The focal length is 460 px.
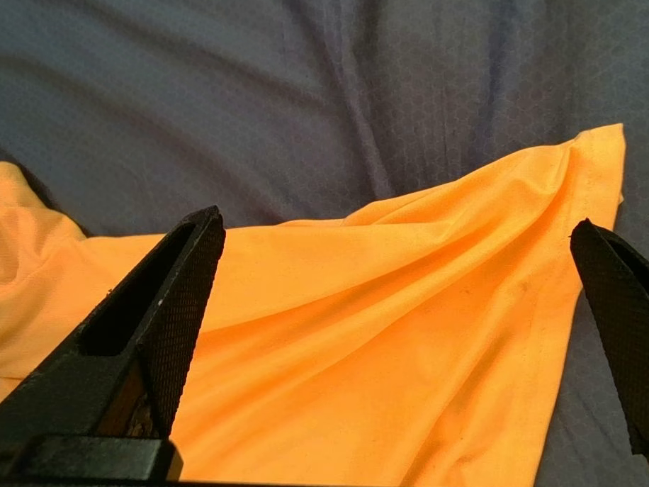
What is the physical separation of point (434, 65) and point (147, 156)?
8.41 inches

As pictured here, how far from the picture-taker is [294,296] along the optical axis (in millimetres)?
290

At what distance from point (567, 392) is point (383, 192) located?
15.2cm

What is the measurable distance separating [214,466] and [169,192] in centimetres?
19.4

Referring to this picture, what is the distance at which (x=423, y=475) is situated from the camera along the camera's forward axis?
262 mm

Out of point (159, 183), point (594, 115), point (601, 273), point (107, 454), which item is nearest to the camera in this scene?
point (107, 454)

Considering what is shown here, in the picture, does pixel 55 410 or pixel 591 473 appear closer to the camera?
pixel 55 410

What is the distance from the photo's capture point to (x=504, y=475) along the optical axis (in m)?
0.246

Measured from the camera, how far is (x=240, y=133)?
12.29 inches

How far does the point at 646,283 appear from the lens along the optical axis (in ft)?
0.294

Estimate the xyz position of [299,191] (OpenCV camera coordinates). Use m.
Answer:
(-0.016, -0.034, 0.296)

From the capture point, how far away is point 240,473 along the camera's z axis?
0.309 m

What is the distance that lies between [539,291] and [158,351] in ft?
0.707

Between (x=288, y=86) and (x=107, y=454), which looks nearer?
(x=107, y=454)

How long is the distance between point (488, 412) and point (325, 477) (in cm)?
11.5

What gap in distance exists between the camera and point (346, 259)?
0.897ft

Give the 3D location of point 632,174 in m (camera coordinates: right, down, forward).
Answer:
(0.163, -0.036, 0.226)

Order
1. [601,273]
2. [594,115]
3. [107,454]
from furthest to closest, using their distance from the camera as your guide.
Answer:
[594,115], [601,273], [107,454]

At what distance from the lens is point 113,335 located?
0.273 feet

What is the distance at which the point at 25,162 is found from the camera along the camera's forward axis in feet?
1.311

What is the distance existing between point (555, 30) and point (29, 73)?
39.8 centimetres

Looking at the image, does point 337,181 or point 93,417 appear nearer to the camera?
point 93,417

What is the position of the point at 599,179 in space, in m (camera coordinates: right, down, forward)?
(0.146, -0.034, 0.230)
